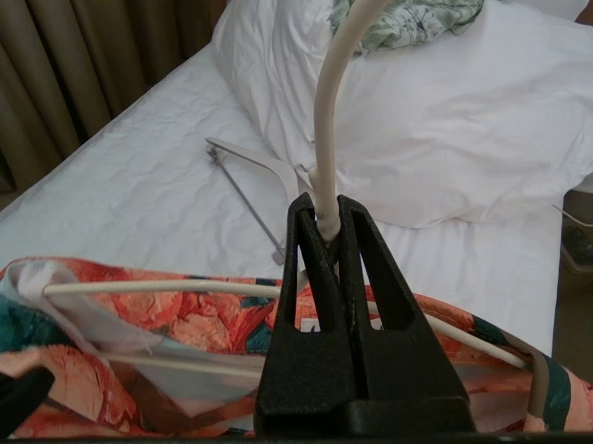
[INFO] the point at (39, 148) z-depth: 151.0 cm.
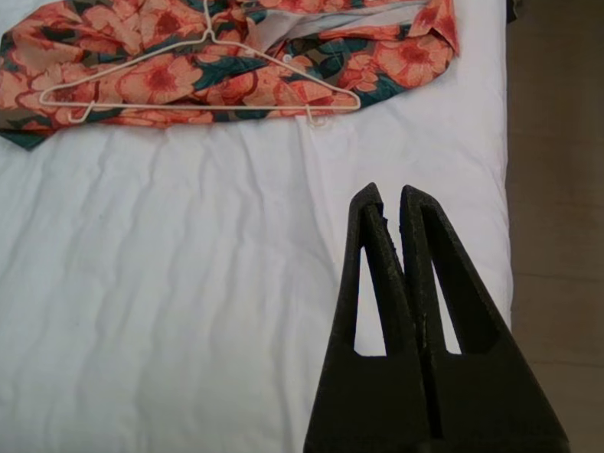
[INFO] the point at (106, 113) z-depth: 63.7 cm.
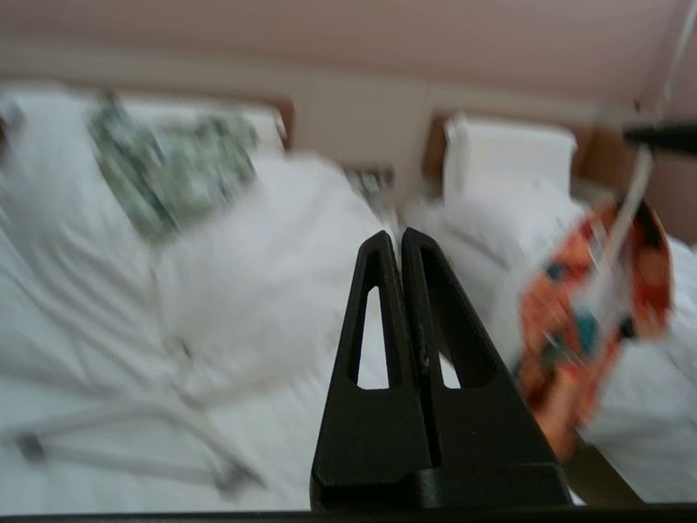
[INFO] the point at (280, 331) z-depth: 97.7 cm.
